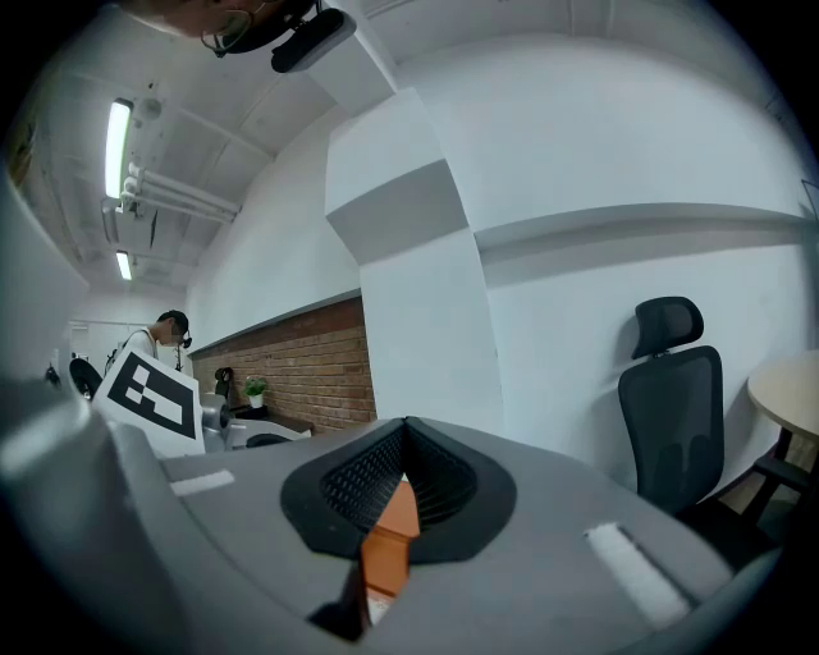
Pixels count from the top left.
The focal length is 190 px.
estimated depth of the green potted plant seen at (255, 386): 1167 millimeters
